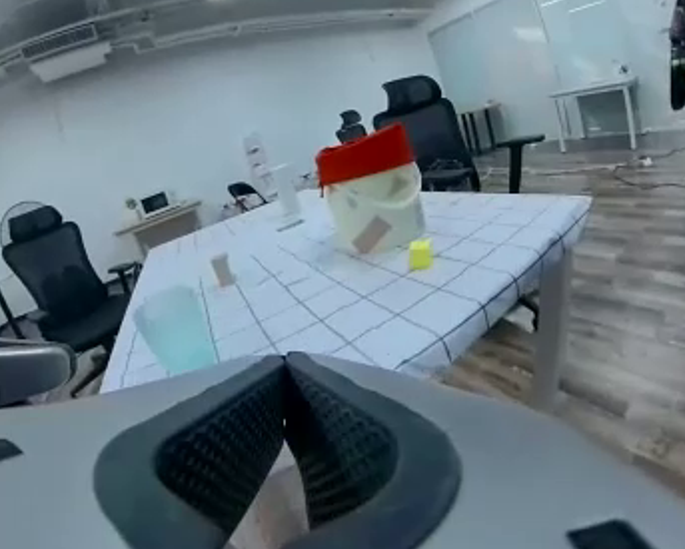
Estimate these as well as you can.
how far apart pixel (134, 114) and pixel (536, 74)
Give it in meters. No need to be exact.
5.9 m

Could you estimate how far pixel (536, 74) is from the camera in meters? No need to be exact.
3.7 m

2.9 m — is pixel (58, 270) closer than that to the camera? (Y/N)
Y

Measured from the camera, is pixel (134, 114) farther than pixel (458, 96)? (Y/N)
N

What depth does the camera see pixel (194, 272) at in meters? No need to be exact.
0.7 m

